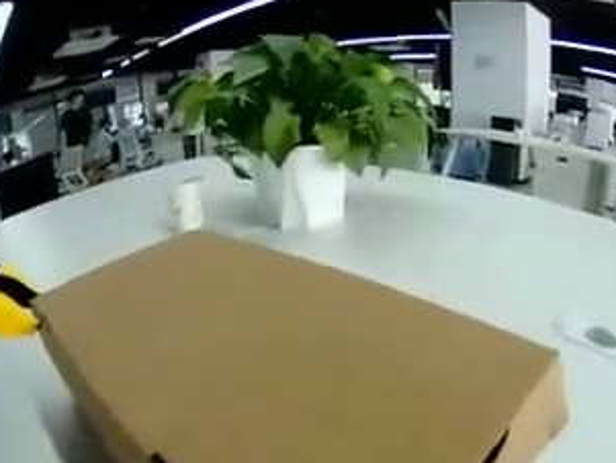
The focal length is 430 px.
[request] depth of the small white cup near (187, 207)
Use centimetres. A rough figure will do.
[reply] Roughly 69 cm.
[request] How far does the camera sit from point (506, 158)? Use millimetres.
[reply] 4351 mm.
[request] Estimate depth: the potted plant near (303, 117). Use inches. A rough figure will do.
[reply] Its depth is about 22 in.
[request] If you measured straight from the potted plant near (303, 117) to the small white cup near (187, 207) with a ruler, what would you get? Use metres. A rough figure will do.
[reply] It comes to 0.25 m.
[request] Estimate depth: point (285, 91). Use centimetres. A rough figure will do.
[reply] Around 56 cm.
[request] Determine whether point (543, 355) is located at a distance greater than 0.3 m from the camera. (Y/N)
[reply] N.
